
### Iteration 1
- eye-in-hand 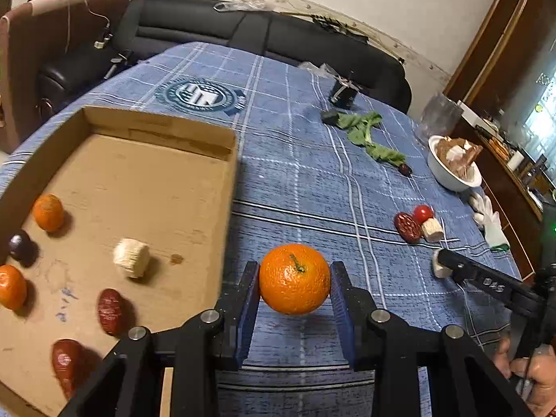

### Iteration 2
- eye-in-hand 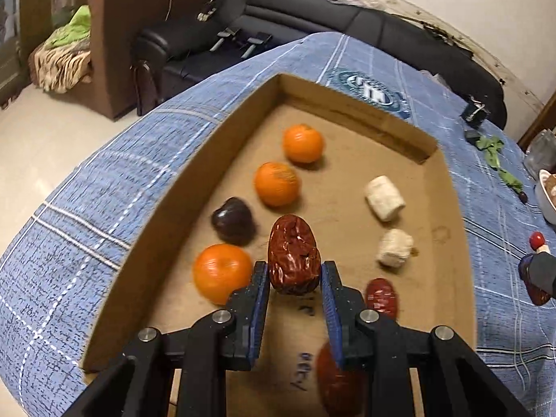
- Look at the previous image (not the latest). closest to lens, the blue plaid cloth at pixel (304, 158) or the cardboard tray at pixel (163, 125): The cardboard tray
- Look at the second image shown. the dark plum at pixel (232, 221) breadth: 1 inch
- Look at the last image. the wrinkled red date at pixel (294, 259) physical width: 1 inch
